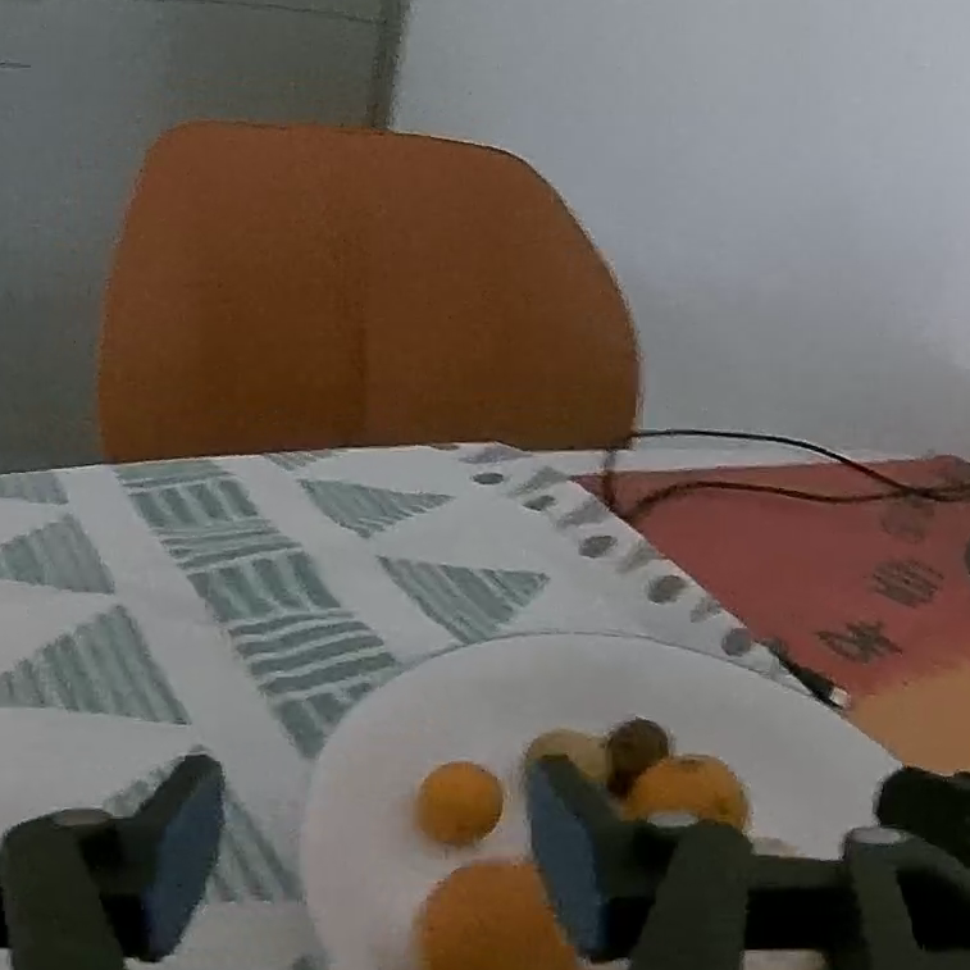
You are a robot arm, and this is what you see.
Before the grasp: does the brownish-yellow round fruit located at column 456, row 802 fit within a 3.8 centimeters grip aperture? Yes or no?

yes

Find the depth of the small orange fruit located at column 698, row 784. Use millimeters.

roughly 266 millimeters

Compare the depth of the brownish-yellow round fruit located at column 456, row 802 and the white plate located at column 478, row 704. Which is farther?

the white plate

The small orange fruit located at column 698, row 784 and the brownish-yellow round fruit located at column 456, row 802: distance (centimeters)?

roughly 7.3 centimeters

